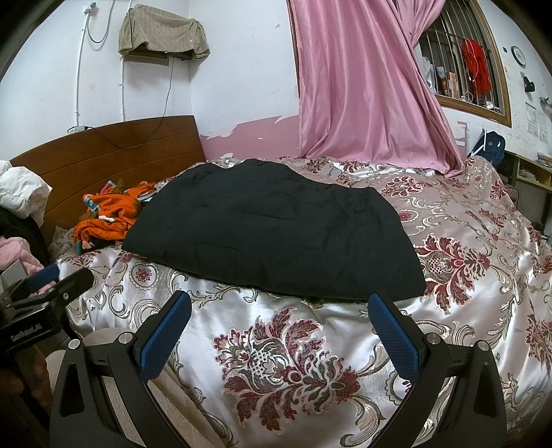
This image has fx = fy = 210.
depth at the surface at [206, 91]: 55.2 inches.
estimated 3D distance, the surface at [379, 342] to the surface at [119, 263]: 18.1 inches.
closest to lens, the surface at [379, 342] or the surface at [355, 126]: The surface at [379, 342].
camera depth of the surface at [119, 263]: 13.2 inches.
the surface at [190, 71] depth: 52.8 inches.
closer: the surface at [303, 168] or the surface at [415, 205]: The surface at [415, 205].
